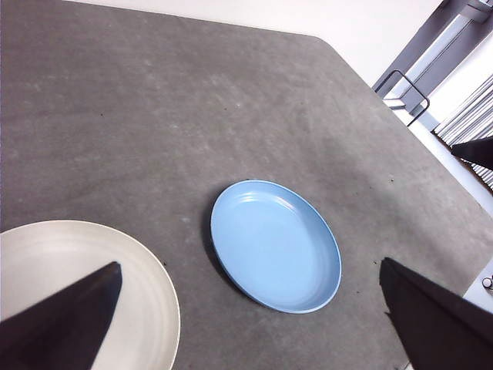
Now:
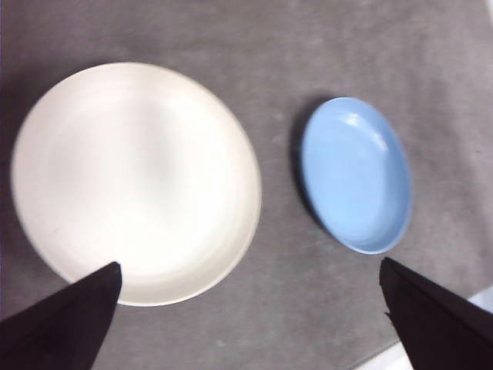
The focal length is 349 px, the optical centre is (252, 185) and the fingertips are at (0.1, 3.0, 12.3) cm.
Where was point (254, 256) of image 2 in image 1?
[195, 361]
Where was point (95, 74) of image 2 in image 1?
out of view
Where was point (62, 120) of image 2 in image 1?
out of view
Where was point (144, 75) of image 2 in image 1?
[42, 232]
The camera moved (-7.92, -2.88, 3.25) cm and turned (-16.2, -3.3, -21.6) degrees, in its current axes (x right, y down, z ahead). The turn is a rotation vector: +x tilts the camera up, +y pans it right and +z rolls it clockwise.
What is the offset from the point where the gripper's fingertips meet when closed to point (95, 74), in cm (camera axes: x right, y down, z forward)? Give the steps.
Match in image 1: out of view, so can't triangulate
Estimated depth ≈ 28.1 cm
Right of the camera = (x - centre x) × depth / focal length = (95 - 252) × 28.1 / 349 = -12.6 cm
Down from the camera = (y - centre y) × depth / focal length = (74 - 185) × 28.1 / 349 = -8.9 cm
Offset = (right, down, depth) - fingertips = (-12.6, -8.9, 28.1) - (0.1, 3.0, 12.3) = (-12.7, -11.9, 15.8) cm
Is that point where the fingertips would close? no
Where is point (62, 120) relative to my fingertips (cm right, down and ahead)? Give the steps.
Match in image 1: out of view, so can't triangulate
Estimated depth ≈ 27.3 cm
Right of the camera = (x - centre x) × depth / focal length = (62 - 252) × 27.3 / 349 = -14.9 cm
Down from the camera = (y - centre y) × depth / focal length = (120 - 185) × 27.3 / 349 = -5.1 cm
Offset = (right, down, depth) - fingertips = (-14.9, -5.1, 27.3) - (0.1, 3.0, 12.3) = (-15.0, -8.1, 15.0) cm
Is that point where the fingertips would close? no
